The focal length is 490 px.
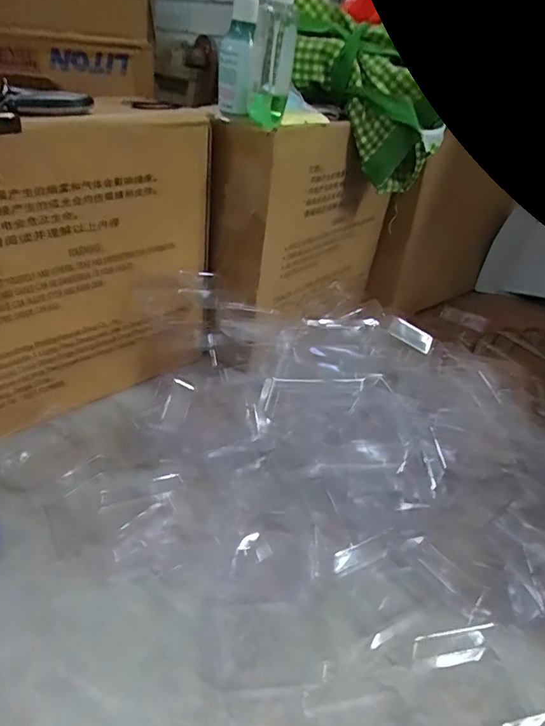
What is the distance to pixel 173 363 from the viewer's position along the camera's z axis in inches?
22.76

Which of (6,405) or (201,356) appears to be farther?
(201,356)

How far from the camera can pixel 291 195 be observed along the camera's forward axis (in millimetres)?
512

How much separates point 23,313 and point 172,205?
0.17 meters

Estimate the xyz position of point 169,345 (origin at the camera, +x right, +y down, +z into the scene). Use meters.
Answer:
(-0.120, -0.020, 0.564)

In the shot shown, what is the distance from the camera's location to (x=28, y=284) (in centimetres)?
41.7

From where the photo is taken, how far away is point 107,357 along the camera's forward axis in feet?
1.69

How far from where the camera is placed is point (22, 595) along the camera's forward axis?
342 mm

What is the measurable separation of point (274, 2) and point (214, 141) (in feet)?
0.40

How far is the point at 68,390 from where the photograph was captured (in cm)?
49.4

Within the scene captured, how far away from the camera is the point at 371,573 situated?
38.3 cm

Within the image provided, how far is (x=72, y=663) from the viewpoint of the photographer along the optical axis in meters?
0.31

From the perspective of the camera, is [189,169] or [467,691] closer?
[467,691]

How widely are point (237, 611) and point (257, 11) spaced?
1.661ft

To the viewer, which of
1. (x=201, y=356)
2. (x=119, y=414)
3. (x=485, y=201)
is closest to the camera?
(x=119, y=414)

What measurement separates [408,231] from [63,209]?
1.549 ft

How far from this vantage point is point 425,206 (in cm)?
69.4

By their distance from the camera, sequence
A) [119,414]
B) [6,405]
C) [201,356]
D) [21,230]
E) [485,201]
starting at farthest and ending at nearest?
1. [485,201]
2. [201,356]
3. [119,414]
4. [6,405]
5. [21,230]

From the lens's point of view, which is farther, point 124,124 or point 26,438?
point 26,438

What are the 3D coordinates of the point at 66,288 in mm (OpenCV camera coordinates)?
(-189, -69, 445)

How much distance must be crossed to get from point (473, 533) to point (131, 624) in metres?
0.28

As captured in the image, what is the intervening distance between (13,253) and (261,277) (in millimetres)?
241

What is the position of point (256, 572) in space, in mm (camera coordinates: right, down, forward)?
(-13, 159, 371)
